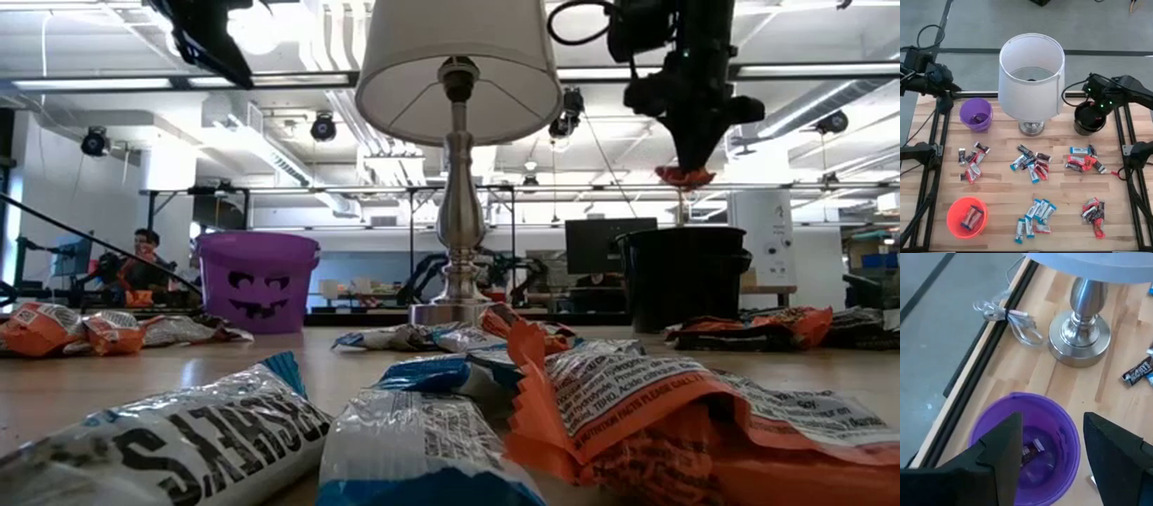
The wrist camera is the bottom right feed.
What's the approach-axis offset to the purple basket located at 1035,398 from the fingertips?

Approximately 7.9in.

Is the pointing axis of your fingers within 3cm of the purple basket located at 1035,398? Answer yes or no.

no

